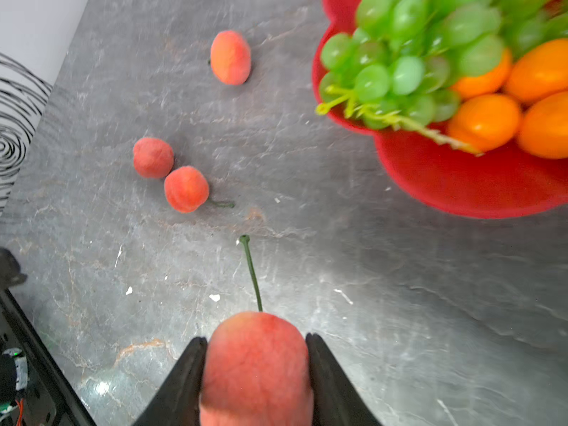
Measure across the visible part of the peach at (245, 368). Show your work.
True span ≈ 3.3 cm
Edge pixels: (204, 368), (308, 368)
Span in the image = 308 - 204 = 104 px
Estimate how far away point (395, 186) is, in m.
0.181
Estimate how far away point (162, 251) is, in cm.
26.5
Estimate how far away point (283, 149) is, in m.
0.224
